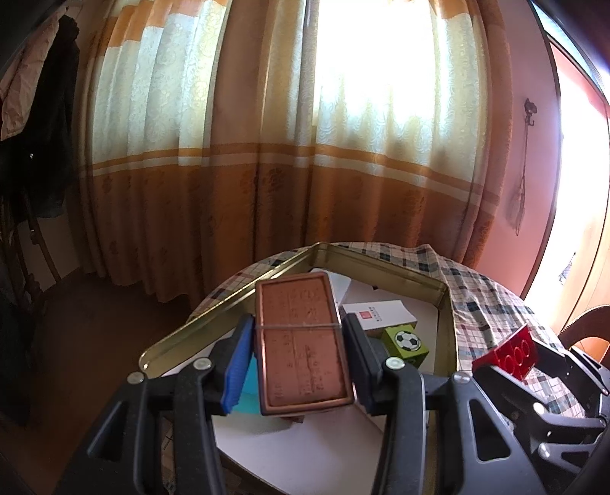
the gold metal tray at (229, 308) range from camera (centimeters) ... 19.9
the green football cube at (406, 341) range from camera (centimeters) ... 18.3
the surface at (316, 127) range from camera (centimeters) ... 60.0
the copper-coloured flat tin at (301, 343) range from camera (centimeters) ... 10.3
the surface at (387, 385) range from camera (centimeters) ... 7.1
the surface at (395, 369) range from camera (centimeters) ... 7.2
